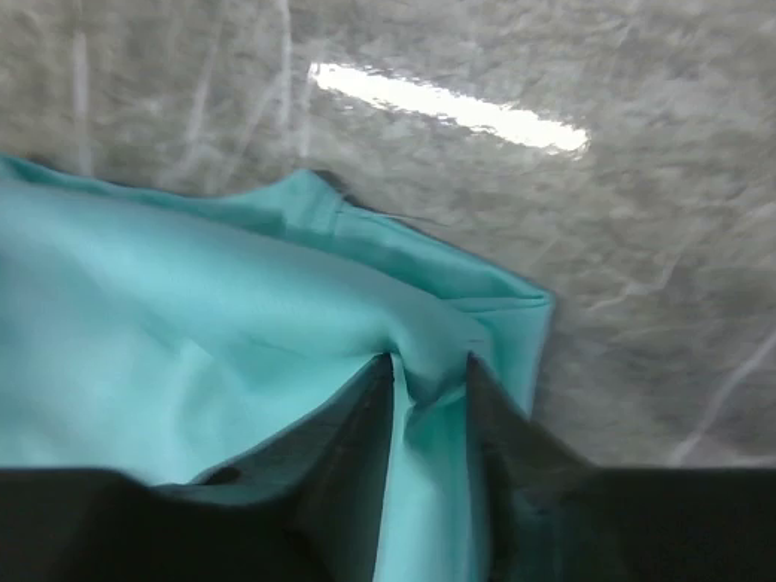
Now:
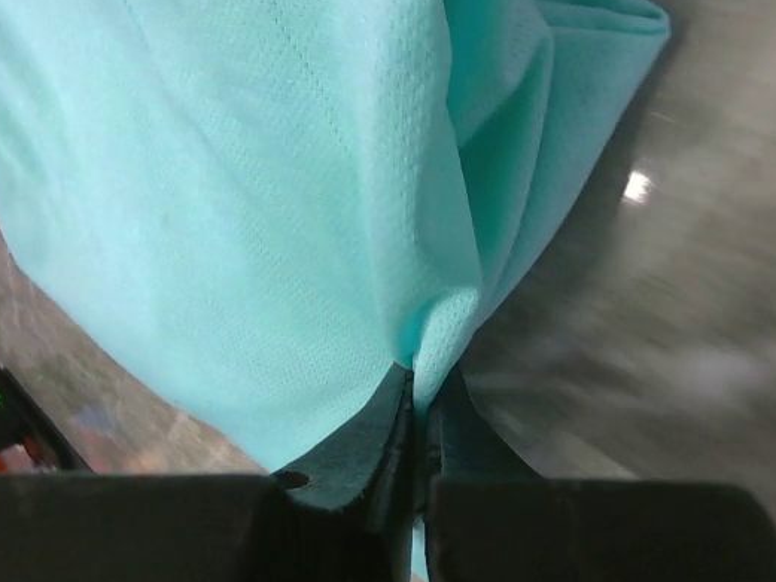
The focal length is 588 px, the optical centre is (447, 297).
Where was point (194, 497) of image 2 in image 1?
on the gripper
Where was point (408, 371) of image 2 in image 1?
on the gripper
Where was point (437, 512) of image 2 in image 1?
on the gripper
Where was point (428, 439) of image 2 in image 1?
on the gripper
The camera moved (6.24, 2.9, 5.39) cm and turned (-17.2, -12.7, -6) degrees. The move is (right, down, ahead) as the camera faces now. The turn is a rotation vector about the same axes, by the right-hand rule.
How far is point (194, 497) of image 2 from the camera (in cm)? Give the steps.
Same point in image 1: it moves with the camera, so can't triangulate
Depth ≈ 3.3 cm
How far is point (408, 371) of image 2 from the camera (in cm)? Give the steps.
Same point in image 1: it moves with the camera, so can't triangulate
Depth ≈ 13.0 cm
